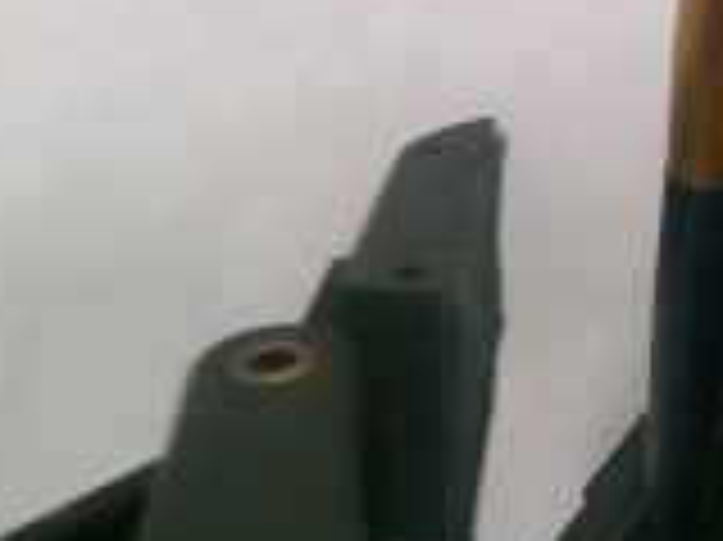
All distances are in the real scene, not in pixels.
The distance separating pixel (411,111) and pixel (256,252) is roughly 0.07 metres.
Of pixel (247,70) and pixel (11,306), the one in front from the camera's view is pixel (11,306).
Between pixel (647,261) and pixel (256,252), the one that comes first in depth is pixel (256,252).
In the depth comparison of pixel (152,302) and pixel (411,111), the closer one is pixel (152,302).
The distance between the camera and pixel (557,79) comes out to 0.30 metres.
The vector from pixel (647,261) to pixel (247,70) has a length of 0.12 metres.
